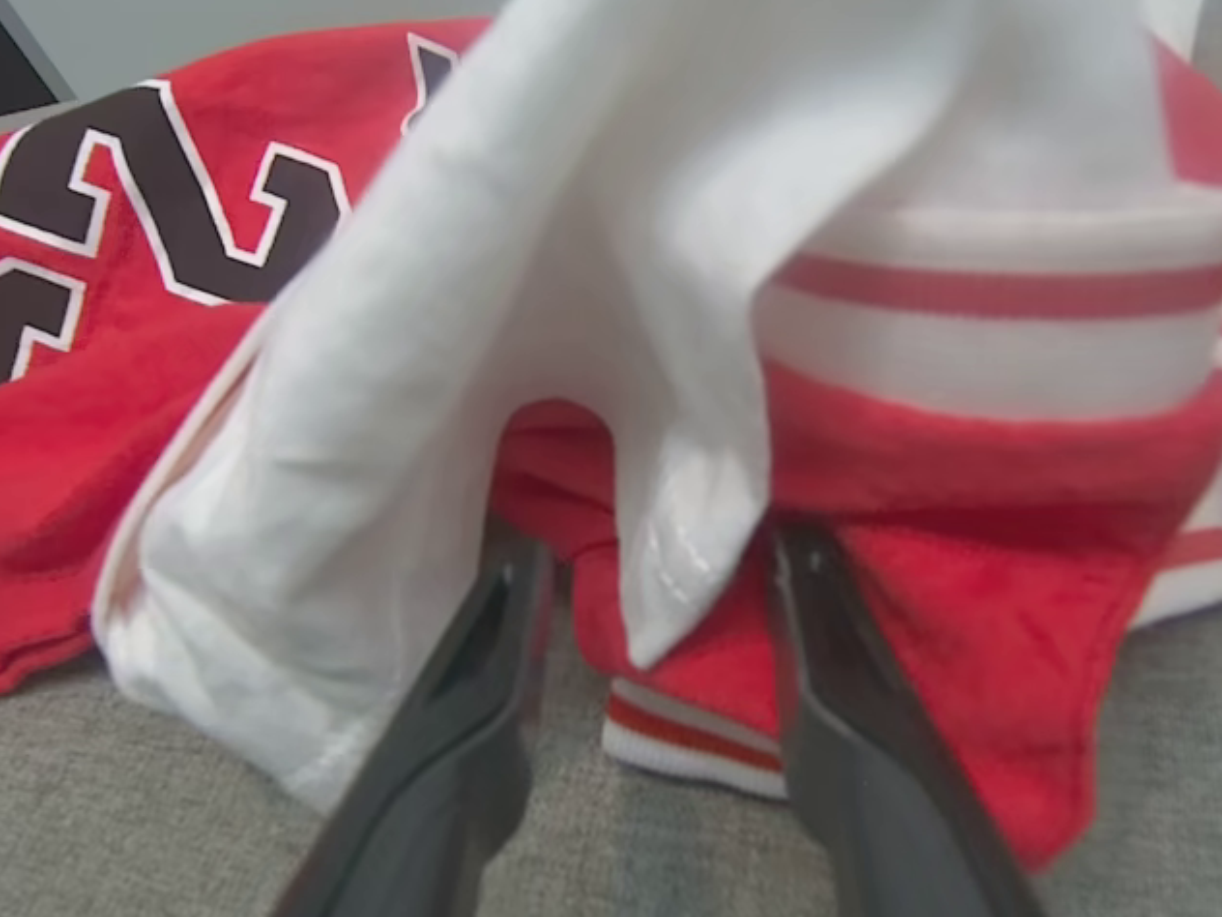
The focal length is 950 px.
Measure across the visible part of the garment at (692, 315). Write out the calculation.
Real size ≈ 7.5 cm
Edge pixels: (432, 109), (1112, 647)
Apparent size = √((1112 − 432)² + (647 − 109)²) = 867 px
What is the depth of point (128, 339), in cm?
19.5
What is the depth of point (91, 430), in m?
0.18
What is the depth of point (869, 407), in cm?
8.2
